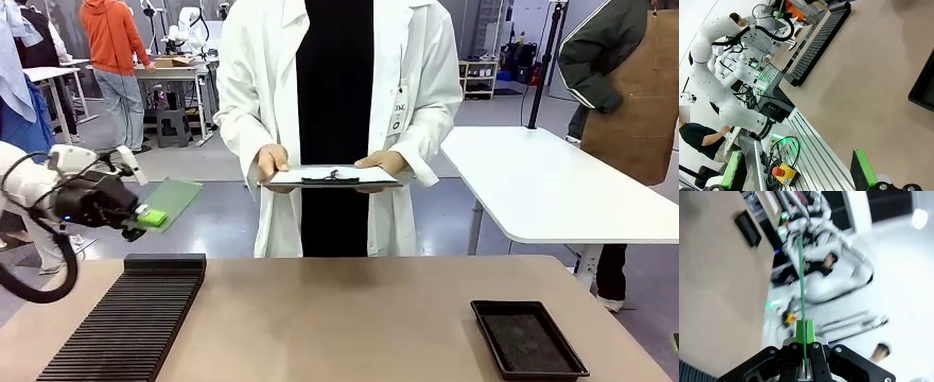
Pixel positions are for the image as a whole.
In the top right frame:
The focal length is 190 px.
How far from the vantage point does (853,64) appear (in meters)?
0.615

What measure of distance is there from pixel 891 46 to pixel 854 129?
0.840 ft

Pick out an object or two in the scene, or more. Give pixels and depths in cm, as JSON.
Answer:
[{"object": "rack", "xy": [820, 38], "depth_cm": 93.3}, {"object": "tabletop", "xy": [871, 74], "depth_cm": 51.4}]

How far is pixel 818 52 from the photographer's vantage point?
0.859m

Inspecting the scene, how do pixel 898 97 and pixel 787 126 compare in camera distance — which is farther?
pixel 787 126

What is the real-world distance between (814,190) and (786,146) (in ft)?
1.200

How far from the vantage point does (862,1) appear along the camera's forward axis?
0.809m

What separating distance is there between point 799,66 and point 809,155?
17.32 inches

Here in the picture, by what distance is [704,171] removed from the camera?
2.604m

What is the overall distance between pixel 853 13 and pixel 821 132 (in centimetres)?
58.9

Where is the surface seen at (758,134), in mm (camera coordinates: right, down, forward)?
(-258, 207, 993)

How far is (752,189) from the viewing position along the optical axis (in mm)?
929

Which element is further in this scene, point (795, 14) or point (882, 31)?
point (795, 14)

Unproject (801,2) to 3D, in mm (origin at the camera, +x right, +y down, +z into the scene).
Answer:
(-81, -2305, 4354)

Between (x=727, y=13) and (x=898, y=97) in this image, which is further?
(x=727, y=13)

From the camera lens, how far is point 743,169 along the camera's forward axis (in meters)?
0.128

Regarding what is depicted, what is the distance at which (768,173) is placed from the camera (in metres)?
0.951

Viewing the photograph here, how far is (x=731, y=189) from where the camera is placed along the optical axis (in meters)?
0.099
